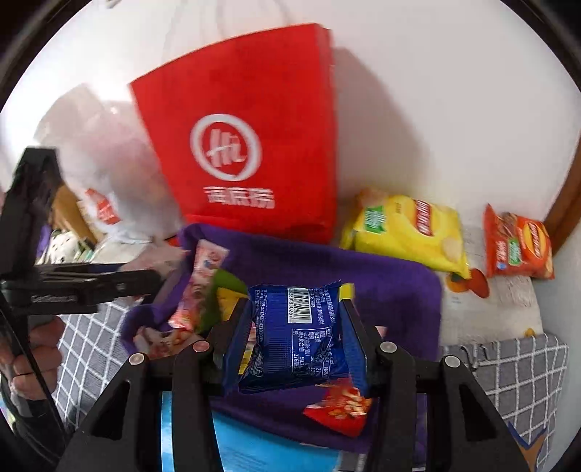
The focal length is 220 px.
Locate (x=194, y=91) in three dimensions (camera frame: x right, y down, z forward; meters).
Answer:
(-0.099, -0.154, 0.166)

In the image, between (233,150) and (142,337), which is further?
(233,150)

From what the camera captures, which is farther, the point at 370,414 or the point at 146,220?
the point at 146,220

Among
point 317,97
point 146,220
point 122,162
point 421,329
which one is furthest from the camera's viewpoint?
point 146,220

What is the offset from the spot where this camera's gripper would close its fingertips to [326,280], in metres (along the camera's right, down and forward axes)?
(0.037, 0.004, 0.136)

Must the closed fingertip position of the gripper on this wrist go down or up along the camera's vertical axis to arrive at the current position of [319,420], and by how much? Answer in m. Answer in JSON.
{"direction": "down", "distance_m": 0.117}

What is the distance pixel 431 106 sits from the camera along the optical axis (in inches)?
8.17

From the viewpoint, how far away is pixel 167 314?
246mm

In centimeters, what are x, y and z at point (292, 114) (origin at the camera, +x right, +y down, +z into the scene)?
(-0.2, -11.5, 17.0)

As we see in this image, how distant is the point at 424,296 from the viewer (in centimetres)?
21.3

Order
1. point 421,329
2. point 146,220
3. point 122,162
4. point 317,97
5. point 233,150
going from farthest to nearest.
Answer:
point 146,220 → point 122,162 → point 233,150 → point 421,329 → point 317,97

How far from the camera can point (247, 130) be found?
193 millimetres

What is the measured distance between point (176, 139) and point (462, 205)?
434 millimetres

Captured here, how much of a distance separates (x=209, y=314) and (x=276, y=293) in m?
0.14

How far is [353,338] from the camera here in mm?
85

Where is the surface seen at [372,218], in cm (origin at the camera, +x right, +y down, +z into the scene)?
(10.0, -3.8, 27.5)

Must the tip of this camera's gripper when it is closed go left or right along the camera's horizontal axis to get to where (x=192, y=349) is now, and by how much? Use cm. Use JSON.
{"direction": "left", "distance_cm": 4.0}

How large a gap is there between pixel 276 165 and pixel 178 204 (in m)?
0.21

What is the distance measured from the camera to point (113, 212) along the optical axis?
0.28 m

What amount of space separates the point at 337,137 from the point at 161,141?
0.23 m

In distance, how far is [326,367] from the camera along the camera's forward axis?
9.5 centimetres

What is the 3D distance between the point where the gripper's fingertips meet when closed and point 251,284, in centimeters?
15.7

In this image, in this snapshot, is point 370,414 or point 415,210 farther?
point 415,210

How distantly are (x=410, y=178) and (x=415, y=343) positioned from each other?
0.775 feet

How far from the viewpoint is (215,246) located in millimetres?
285

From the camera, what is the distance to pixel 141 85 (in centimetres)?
15.8

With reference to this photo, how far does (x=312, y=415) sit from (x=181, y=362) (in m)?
0.15
